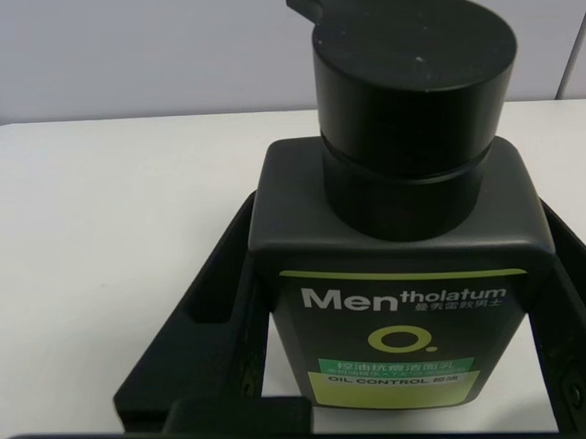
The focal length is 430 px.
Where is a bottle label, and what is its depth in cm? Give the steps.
Pixel: (400, 335)
Edges: (298, 340), (504, 338)
Size in the image = √((504 - 298)² + (340 - 338)²) = 206 px
Actual size ≈ 5.3 cm
Depth = focal length · actual size / size in the image = 430 · 5.3 / 206 = 11.1 cm
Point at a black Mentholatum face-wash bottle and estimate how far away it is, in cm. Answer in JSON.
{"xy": [403, 247], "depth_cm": 8.5}
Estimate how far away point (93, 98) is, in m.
0.285
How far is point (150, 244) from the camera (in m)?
0.213
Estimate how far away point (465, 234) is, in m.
0.085
